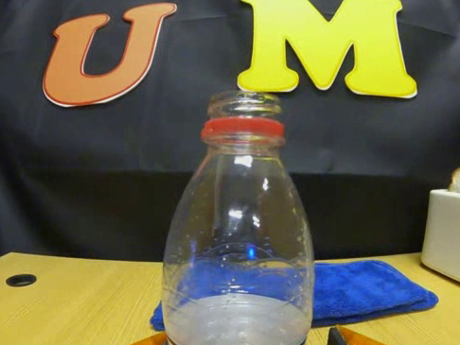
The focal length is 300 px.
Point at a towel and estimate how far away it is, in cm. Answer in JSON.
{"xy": [362, 289], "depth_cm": 34.0}
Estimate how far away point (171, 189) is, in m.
0.48
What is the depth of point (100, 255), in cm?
50.5
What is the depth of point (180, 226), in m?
0.10
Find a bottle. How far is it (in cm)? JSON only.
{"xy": [237, 251], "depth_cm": 9.5}
